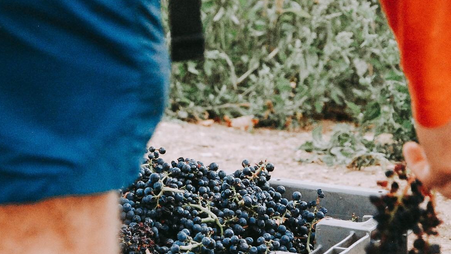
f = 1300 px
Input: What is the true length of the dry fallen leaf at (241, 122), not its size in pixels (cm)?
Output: 9 centimetres, roughly.
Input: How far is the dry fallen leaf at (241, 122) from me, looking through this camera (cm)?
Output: Looks like 367 centimetres.
